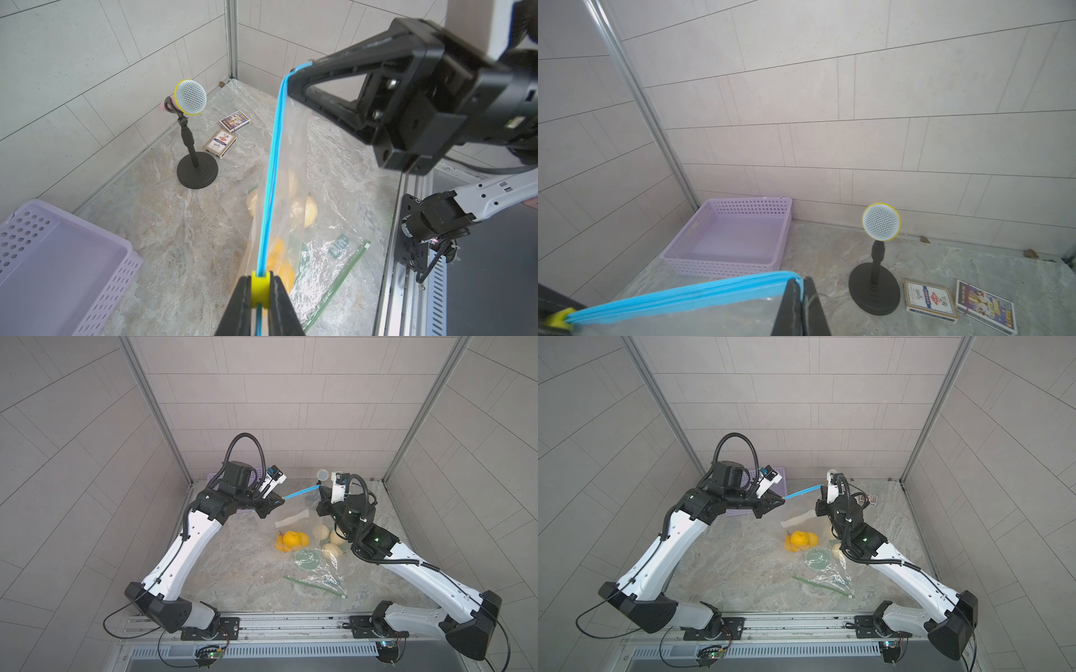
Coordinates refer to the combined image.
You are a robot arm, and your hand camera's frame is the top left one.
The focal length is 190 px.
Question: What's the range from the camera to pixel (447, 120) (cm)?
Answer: roughly 10.9 centimeters

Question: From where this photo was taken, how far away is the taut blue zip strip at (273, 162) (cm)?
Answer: roughly 10.8 centimeters

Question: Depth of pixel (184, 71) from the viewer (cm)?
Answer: roughly 58.6 centimeters

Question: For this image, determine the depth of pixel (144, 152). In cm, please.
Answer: roughly 55.4 centimeters

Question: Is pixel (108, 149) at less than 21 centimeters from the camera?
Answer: no

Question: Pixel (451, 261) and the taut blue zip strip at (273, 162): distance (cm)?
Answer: roughly 60.6 centimeters

